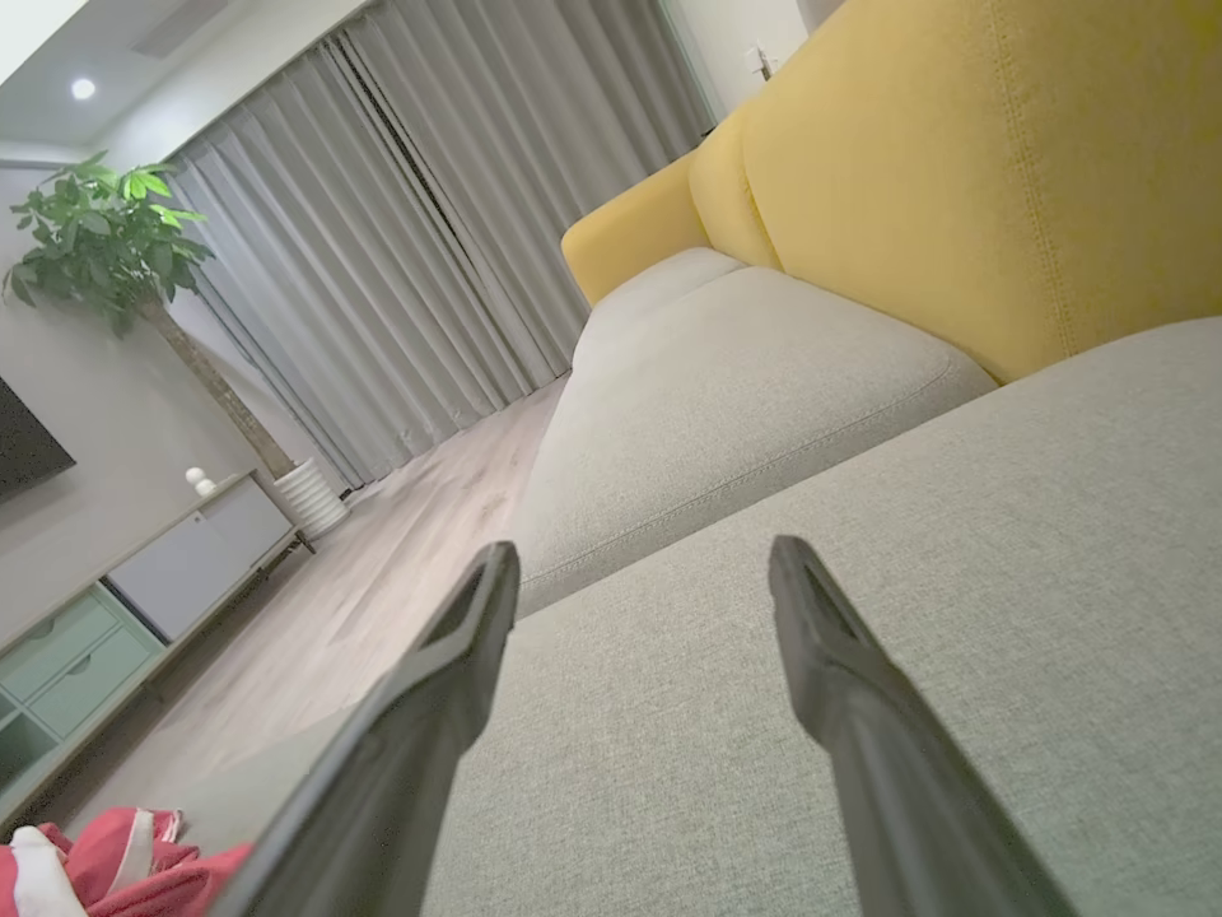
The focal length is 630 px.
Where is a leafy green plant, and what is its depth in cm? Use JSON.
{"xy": [99, 231], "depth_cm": 247.6}
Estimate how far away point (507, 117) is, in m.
3.18
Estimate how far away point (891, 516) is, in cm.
34.9
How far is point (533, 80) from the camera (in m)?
3.11
